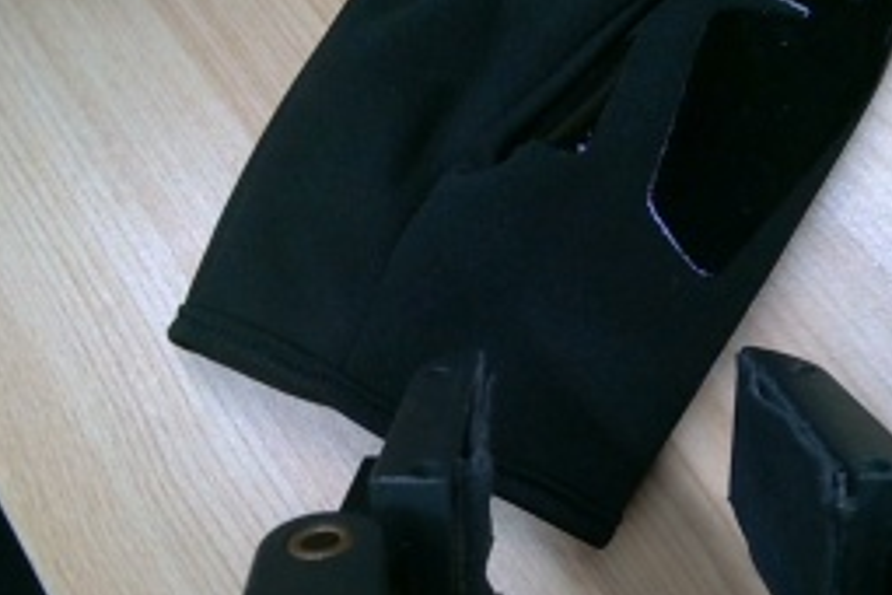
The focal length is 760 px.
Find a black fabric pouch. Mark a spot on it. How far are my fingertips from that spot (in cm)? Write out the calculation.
Where the fingertips would meet: at (607, 415), depth ≈ 11.2 cm
Black fabric pouch: at (568, 117), depth ≈ 13.2 cm
Ahead = object depth − fingertip depth = 13.2 − 11.2 = 2.0 cm
Right of the fingertips ≈ -0.5 cm
Down from the fingertips ≈ -5.0 cm
Total distance = √(ahead² + right² + down²) = √(2.0² + (-0.5)² + (-5.0)²) = 5.4 cm
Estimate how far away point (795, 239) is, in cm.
13.5
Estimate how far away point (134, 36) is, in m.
0.163
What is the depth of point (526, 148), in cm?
13.0
